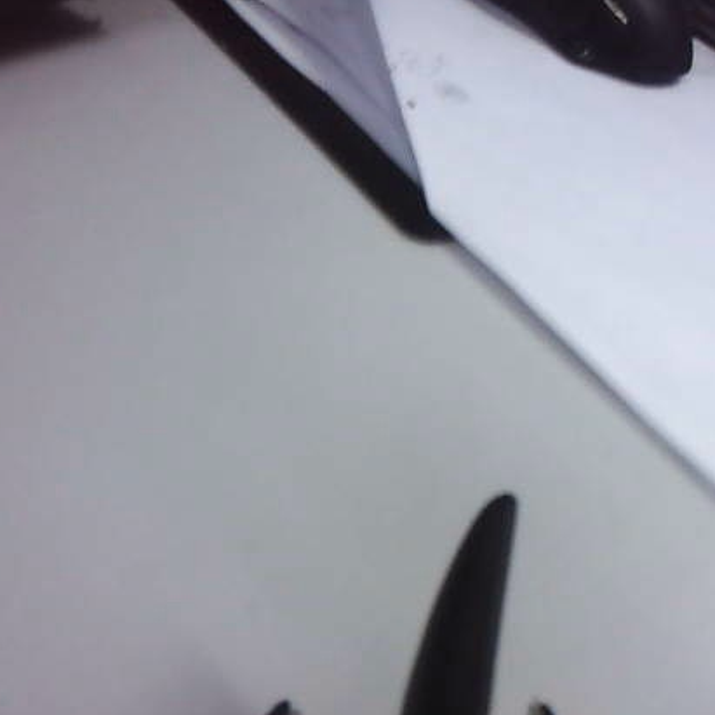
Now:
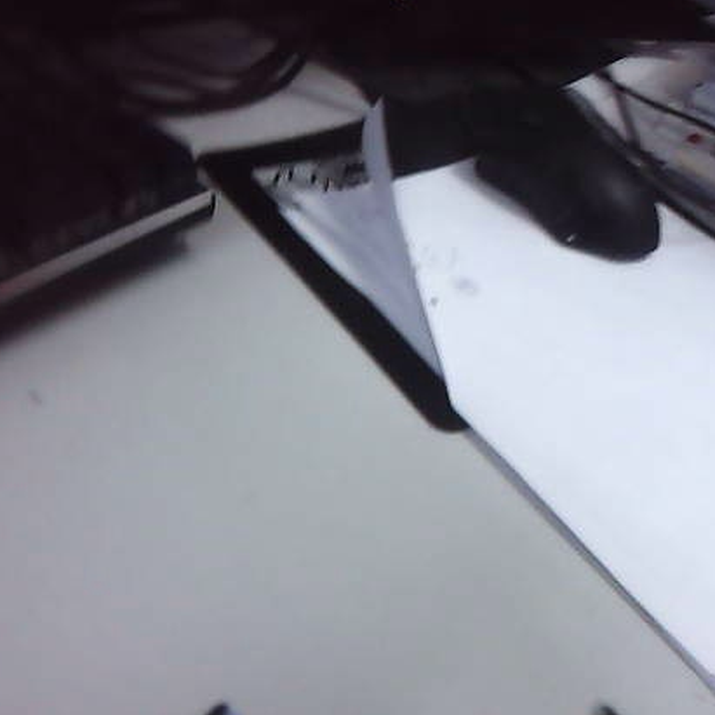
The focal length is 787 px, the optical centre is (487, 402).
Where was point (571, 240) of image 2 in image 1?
[584, 57]
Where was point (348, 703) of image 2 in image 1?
[273, 548]
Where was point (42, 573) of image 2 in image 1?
out of view
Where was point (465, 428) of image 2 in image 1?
[448, 240]
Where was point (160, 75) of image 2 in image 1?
out of view
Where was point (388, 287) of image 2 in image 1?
[356, 87]
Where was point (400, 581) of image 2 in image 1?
[355, 406]
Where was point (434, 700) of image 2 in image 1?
[395, 549]
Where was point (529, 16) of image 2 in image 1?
out of view
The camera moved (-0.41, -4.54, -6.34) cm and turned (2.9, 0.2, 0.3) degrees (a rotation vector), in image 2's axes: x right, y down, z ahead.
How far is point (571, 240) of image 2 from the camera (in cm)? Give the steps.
Same point in image 1: (584, 57)
Lens distortion: small
Without the rotation = (584, 57) rotated by (-2.9, -0.2, -0.3) degrees = (578, 103)
Parallax in y = 103 - 240 = -137 px
Pixels from centre = 103 - 402 = -299 px
Depth = (focal length · move down - pixels from centre · move ahead) / parallax = (787 · (-4.54) - (-299) · (-6.34)) / (-137) = (-3572.98 - 1895.66) / (-137) = -5468.64 / (-137) = 39.9 cm
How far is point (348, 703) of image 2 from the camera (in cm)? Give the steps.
Same point in image 1: (273, 548)
Lens distortion: small
Without the rotation = (273, 548) rotated by (-2.9, -0.2, -0.3) degrees = (269, 591)
Parallax in y = 591 - 703 = -112 px
Pixels from centre = 591 - 402 = 189 px
Depth = (focal length · move down - pixels from centre · move ahead) / parallax = (787 · (-4.54) - 189 · (-6.34)) / (-112) = (-3572.98 - (-1198.26)) / (-112) = -2374.72 / (-112) = 21.2 cm
